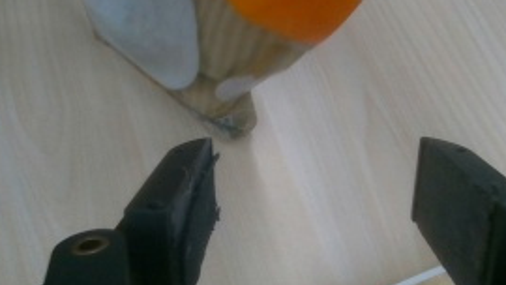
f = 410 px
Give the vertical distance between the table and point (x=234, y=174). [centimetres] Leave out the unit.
0.0
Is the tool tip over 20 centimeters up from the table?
No.
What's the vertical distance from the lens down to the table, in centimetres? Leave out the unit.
23.8
